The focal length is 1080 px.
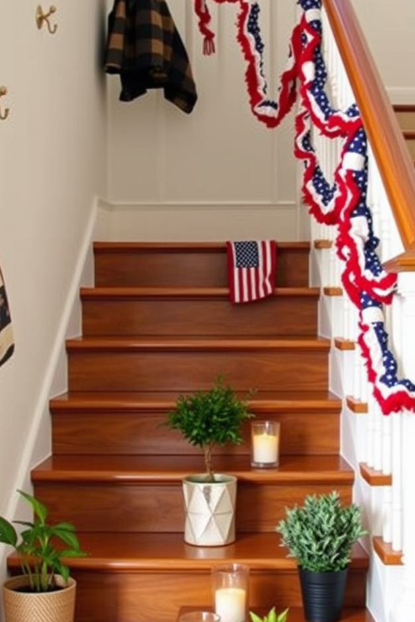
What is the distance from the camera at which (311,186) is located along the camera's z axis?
130 inches

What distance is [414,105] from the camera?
4.80m

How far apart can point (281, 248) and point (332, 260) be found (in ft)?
1.66

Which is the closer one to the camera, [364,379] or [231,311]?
[364,379]

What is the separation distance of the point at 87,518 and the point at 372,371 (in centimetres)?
99

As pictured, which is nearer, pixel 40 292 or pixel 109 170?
pixel 40 292

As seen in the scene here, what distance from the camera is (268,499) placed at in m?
2.89

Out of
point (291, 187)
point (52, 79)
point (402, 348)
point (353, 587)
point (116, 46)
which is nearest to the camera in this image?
point (402, 348)

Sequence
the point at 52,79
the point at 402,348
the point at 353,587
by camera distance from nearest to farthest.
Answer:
the point at 402,348 → the point at 353,587 → the point at 52,79

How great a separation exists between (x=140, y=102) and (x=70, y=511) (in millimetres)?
2181

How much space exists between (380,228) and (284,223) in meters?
2.16

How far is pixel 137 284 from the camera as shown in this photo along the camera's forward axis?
12.5 feet

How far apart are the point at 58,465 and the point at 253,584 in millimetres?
705

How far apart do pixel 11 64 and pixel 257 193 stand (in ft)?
6.82

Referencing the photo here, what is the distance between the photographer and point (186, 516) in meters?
2.78

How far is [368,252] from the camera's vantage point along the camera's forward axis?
252cm

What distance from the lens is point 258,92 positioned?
13.2 feet

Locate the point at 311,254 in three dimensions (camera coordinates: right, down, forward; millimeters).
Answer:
(350, -189, 3618)

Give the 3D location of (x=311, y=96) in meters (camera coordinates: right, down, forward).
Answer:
(0.31, -0.63, 3.16)

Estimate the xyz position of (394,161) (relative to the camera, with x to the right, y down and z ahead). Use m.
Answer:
(0.41, -0.33, 2.36)

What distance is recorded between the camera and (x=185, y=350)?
3.29 meters

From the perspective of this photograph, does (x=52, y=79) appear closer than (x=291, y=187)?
Yes

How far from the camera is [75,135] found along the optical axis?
3574 mm
